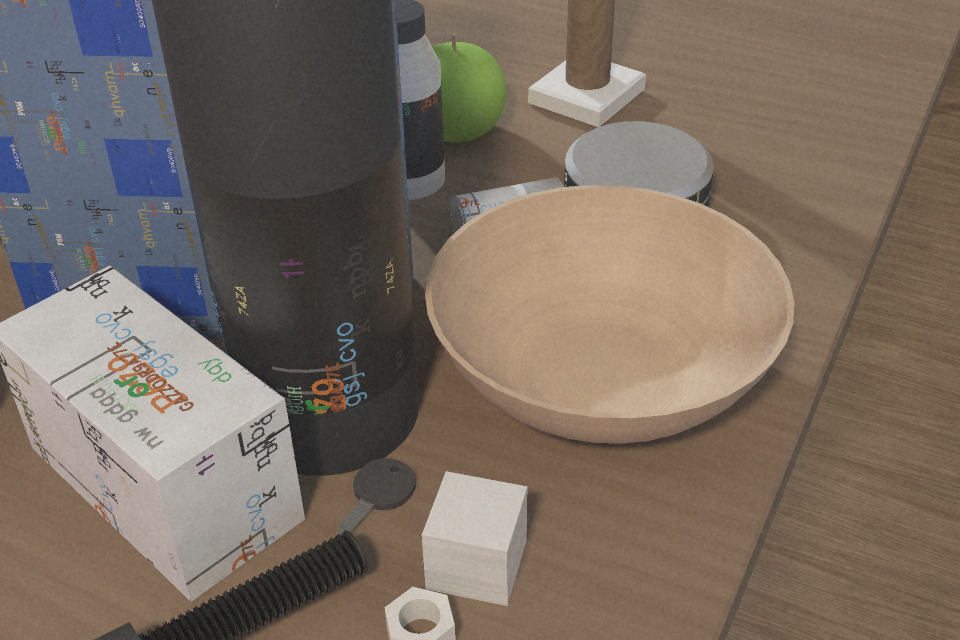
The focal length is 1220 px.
1. i need the depth for the spot at pixel (219, 184)
The distance between the lens and the spot at pixel (219, 184) is 18.3 in.
2. Relative to the camera, is the spot at pixel (621, 20) farther off than the key at (379, 490)?
yes
3. How far from the bolt at (262, 595) is the spot at pixel (212, 331)?
The estimated distance from the bolt at (262, 595) to the spot at pixel (212, 331) is 7.4 in.
4. Compare the depth of the cube at (475, 538) and the bowl at (609, 311); which is closer to the camera?
Between the bowl at (609, 311) and the cube at (475, 538), the nearer to the camera turns out to be the cube.
